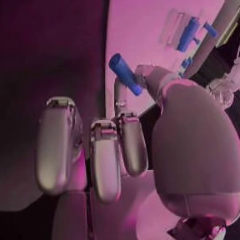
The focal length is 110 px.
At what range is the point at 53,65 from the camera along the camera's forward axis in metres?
0.107

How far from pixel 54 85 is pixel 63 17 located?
66 mm

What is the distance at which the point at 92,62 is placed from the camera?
13.8 cm

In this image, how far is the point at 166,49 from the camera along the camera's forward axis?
7.95 inches

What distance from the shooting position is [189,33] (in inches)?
6.00

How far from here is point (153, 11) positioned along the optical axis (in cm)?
11.8

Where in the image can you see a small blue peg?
[123, 73]

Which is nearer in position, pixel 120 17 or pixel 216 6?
pixel 120 17

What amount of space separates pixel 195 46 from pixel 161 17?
9.84 inches

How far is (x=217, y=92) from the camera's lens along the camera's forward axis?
0.299 meters

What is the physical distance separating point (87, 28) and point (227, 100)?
43.8 cm

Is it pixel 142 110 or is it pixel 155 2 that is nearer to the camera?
pixel 155 2

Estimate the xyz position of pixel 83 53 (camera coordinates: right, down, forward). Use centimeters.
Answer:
(-4.5, -6.0, 12.1)

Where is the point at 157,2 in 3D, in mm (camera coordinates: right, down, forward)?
(43, -126, 109)

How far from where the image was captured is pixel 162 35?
0.164 meters

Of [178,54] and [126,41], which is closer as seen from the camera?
[126,41]

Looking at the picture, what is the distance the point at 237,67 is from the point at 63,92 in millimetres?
508

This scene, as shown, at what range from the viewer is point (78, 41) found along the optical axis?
10.5 centimetres
